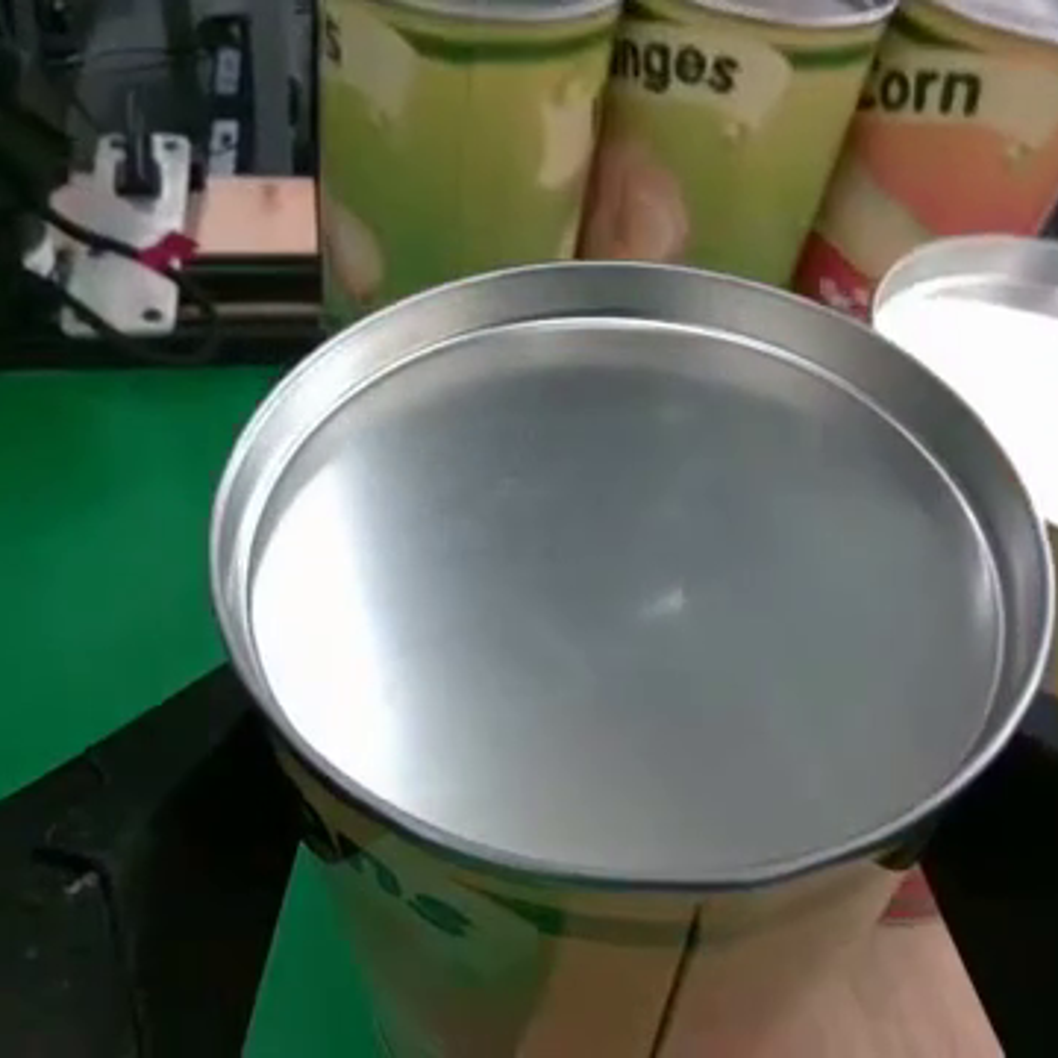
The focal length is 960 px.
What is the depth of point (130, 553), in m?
0.389
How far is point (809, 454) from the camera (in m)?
0.099
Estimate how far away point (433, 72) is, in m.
0.187
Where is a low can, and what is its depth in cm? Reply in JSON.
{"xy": [462, 77], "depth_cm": 18.8}
